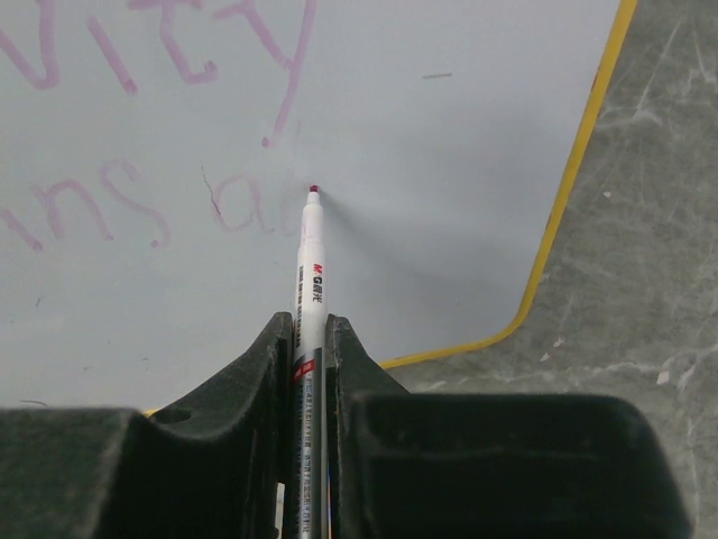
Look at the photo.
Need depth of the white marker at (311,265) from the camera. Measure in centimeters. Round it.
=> The depth is 16 cm.
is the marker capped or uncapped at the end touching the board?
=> uncapped
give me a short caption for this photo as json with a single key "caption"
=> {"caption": "a gripper writing on a yellow-edged whiteboard with a marker"}
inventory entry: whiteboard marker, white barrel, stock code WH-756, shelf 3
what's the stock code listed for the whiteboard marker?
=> WH-756
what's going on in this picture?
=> a black gripper is holding a white marker with its tip against a whiteboard that has pinkish-purple handwriting on it.
